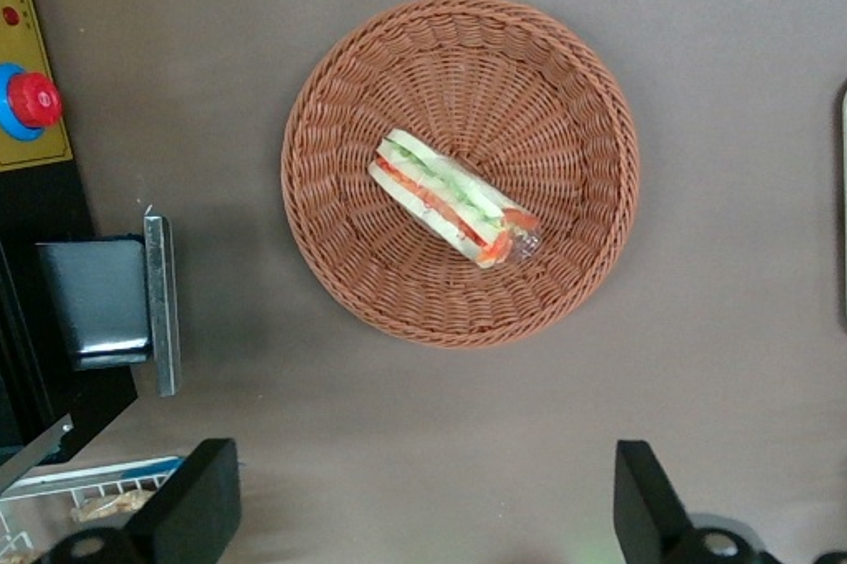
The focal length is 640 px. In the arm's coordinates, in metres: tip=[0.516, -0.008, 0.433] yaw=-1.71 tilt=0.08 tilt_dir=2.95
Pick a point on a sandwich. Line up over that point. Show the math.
Sandwich: at (450, 197)
Where the gripper would land: (461, 210)
Offset right in the picture ≈ -0.008 m
Offset up in the picture ≈ 0.008 m
Picture right, in the arm's axes = (cos(yaw), sin(yaw)) = (cos(-1.71), sin(-1.71)) = (-0.139, -0.990)
Picture up, in the arm's axes = (-sin(yaw), cos(yaw)) = (0.990, -0.139)
Move = offset right × picture right + offset up × picture up = -0.008 × (-0.139, -0.990) + 0.008 × (0.990, -0.139) = (0.009, 0.007) m
New position = tip + move = (0.516, -0.008) + (0.009, 0.007) = (0.525, -0.001) m
Length of the move = √(0.009² + 0.007²) = 0.011 m
Already lined up (within 0.02 m)? 0.011 < 0.02, so yes
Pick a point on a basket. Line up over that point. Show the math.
Basket: at (343, 88)
Where the gripper would land: (461, 210)
Offset right in the picture ≈ -0.097 m
Offset up in the picture ≈ 0.089 m
Picture right, in the arm's axes = (cos(yaw), sin(yaw)) = (cos(-1.71), sin(-1.71)) = (-0.139, -0.990)
Picture up, in the arm's axes = (-sin(yaw), cos(yaw)) = (0.990, -0.139)
Move = offset right × picture right + offset up × picture up = -0.097 × (-0.139, -0.990) + 0.089 × (0.990, -0.139) = (0.102, 0.084) m
New position = tip + move = (0.516, -0.008) + (0.102, 0.084) = (0.618, 0.076) m
Length of the move = √(0.102² + 0.084²) = 0.132 m
Already lined up (within 0.02 m)? 0.132 ≥ 0.02, so no
